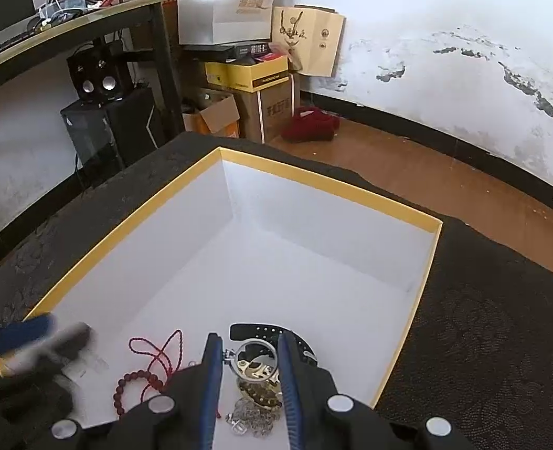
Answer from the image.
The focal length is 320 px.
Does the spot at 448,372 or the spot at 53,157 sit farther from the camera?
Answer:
spot at 53,157
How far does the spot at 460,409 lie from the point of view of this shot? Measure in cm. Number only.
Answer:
22.4
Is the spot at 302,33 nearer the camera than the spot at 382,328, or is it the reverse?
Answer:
spot at 382,328
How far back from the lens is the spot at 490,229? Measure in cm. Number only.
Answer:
103.7
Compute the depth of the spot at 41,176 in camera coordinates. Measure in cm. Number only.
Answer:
106.1
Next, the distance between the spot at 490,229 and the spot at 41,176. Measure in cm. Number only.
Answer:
180.1
